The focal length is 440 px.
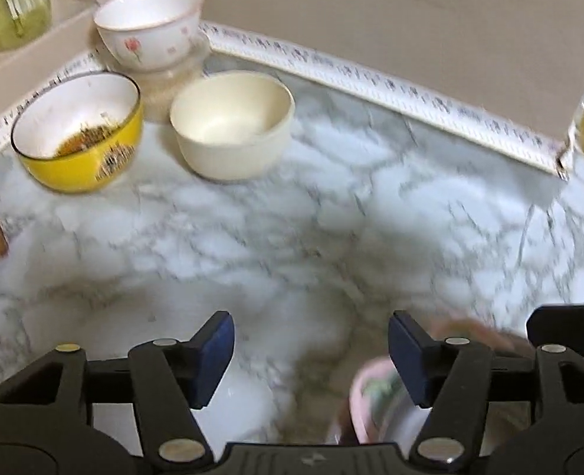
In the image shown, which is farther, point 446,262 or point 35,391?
point 446,262

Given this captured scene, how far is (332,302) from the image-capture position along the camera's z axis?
1.083 ft

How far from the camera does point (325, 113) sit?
44.0 centimetres

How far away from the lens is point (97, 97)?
407 millimetres

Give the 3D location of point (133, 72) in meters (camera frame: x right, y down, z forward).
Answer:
(-0.157, -0.158, 0.391)

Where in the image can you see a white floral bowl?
(149, 25)

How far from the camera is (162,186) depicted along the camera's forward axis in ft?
1.311

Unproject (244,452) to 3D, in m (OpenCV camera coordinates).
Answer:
(-0.007, 0.032, 0.061)

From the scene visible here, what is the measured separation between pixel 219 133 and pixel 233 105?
1.27 inches

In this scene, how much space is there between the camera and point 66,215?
0.377 metres

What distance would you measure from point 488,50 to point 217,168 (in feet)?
0.823

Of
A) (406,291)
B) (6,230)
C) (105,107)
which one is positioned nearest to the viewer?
(406,291)

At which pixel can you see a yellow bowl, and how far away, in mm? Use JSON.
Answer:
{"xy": [78, 132], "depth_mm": 415}

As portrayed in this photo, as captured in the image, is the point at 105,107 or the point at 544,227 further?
the point at 105,107

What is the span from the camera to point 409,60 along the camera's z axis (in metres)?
0.363

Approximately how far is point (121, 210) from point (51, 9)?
233mm

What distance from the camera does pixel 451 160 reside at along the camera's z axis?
1.311 ft

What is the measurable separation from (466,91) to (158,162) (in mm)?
298

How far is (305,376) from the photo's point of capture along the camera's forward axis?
29.5 centimetres

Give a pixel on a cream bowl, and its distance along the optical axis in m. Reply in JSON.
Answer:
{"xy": [232, 123], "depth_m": 0.441}
